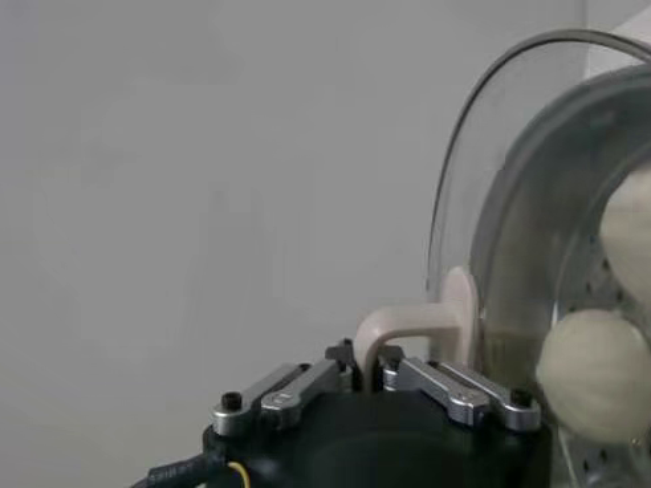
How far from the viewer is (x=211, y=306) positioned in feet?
1.694

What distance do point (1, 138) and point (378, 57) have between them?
0.457m

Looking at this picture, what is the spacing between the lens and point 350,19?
1.734ft

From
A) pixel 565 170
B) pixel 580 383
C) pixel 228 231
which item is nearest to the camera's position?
pixel 580 383

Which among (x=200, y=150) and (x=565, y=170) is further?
(x=200, y=150)

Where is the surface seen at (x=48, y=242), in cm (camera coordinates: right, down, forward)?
(-32.8, -0.2, 52.2)

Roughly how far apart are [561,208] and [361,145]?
28.3cm

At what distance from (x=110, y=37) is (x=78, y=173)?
0.163m

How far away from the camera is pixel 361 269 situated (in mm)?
525

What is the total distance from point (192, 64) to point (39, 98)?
0.186 meters

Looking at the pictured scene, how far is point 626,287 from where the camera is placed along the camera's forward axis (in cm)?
21.5

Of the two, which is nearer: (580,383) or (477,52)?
(580,383)

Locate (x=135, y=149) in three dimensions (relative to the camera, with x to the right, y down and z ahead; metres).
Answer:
(-0.223, -0.111, 0.520)

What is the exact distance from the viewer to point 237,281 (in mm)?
518

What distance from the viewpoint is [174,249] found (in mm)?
518

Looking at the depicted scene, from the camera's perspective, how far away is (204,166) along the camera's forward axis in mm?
520

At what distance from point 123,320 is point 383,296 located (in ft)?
1.016

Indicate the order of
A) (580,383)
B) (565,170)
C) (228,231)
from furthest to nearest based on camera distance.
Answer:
(228,231), (565,170), (580,383)

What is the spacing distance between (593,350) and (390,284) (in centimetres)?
29.0

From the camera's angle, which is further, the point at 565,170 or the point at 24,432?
the point at 24,432

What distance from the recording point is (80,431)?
0.518 m

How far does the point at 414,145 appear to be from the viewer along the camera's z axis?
20.91 inches

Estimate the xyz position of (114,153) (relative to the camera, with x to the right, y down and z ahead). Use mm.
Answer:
(-248, -107, 521)
